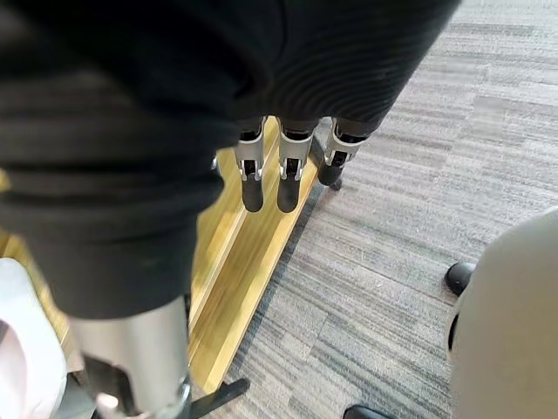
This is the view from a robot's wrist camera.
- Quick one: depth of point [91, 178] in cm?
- around 4.2 cm
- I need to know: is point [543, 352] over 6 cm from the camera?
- yes
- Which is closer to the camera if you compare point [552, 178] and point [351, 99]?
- point [351, 99]
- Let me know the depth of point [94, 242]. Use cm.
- around 4.6 cm
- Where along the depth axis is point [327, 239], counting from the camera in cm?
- around 62.3 cm
